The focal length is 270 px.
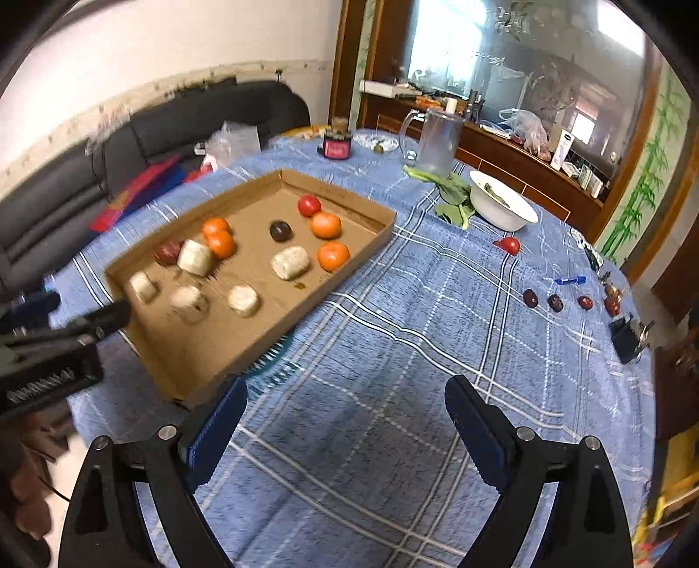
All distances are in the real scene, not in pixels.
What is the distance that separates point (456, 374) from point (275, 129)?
4.507ft

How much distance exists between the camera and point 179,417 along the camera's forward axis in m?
0.167

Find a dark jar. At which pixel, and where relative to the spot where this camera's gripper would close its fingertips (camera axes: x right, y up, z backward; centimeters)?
(336, 148), offset (-1.9, 34.9, -35.6)

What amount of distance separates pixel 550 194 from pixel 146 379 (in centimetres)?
116.3

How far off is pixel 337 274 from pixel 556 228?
0.562 meters

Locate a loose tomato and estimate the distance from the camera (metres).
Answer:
(509, 245), 0.353 metres

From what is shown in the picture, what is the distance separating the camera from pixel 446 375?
0.225 m

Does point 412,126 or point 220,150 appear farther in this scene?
point 412,126

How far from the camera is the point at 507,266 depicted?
0.342 metres

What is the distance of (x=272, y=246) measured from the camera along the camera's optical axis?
30.2 cm

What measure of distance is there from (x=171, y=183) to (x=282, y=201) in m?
0.597

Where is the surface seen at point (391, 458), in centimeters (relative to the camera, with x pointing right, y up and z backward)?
(3.4, -11.7, -17.3)

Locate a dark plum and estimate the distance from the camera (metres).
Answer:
[280, 231], 0.296 metres

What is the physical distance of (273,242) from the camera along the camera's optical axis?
0.307m

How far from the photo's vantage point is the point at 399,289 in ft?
0.916

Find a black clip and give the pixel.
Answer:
(629, 334)

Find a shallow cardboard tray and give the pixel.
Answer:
[245, 349]

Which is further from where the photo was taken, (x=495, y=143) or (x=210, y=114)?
(x=210, y=114)

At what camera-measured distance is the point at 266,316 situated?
0.240 meters

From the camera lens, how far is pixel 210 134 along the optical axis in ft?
3.014

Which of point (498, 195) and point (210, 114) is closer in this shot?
point (498, 195)

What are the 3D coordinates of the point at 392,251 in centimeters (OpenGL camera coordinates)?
(5.8, 6.1, -32.6)

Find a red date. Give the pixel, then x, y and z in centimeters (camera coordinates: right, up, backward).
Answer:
(168, 252), at (-20.0, 5.5, -25.2)
